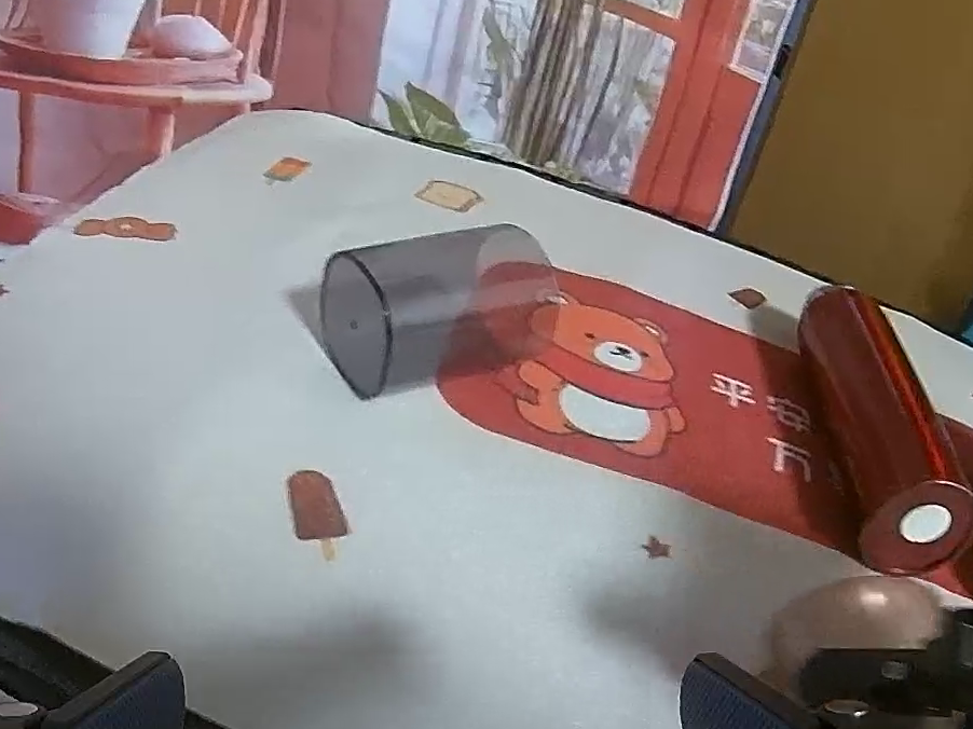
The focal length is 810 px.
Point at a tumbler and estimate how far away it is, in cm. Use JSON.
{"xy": [434, 307], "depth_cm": 34.4}
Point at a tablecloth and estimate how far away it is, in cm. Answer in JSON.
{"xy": [186, 496], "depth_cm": 30.3}
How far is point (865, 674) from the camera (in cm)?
17.3
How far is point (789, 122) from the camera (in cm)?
70.0
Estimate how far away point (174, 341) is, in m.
0.371
